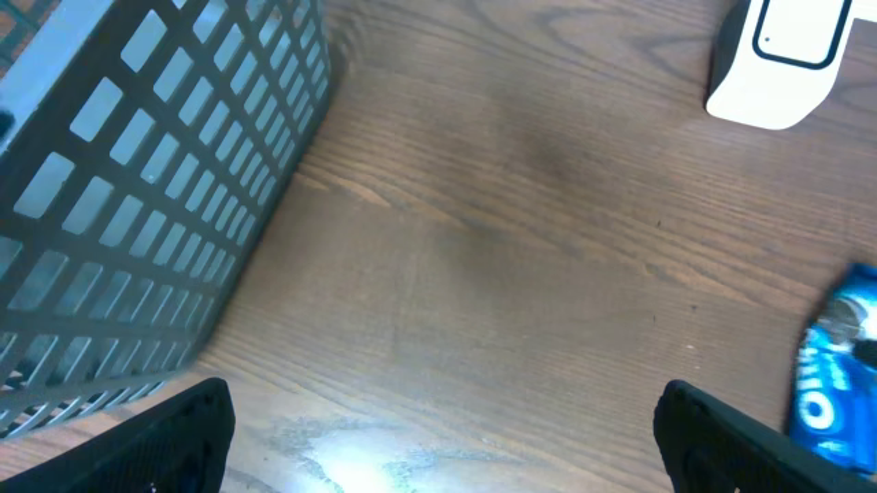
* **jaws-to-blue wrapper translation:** Right by 31.9 cm, down by 21.5 cm, forward by 19.0 cm
